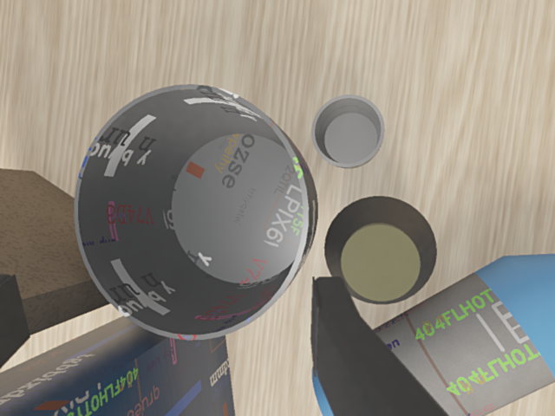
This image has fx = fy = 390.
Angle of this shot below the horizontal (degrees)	76
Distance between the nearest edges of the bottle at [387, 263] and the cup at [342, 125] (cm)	2
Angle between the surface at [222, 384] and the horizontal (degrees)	90
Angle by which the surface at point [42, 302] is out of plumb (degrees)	0
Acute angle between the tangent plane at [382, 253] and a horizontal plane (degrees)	0
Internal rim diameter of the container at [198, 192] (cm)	13
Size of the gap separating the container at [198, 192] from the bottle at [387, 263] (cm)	1
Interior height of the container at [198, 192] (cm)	9
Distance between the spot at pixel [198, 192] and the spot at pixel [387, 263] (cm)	19
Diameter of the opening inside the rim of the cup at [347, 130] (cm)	4
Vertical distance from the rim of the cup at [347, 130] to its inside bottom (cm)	3
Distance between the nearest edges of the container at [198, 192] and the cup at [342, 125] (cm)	1
